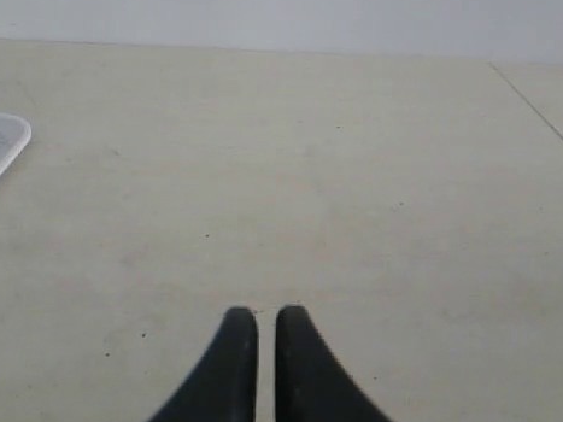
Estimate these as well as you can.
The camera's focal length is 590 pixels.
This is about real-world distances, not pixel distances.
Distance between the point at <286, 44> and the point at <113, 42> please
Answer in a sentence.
A straight line from the point at <286, 44> to the point at <113, 42> would be 187 mm long.

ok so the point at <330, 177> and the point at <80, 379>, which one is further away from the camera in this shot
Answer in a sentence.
Of the point at <330, 177> and the point at <80, 379>, the one sitting further away is the point at <330, 177>.

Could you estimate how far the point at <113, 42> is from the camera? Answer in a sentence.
The distance between the lens and the point at <113, 42> is 634 mm.

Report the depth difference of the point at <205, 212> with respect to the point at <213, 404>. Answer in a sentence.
The difference in camera distance, the point at <205, 212> minus the point at <213, 404>, is 339 mm.

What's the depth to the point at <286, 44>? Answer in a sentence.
The point at <286, 44> sits 654 mm from the camera.

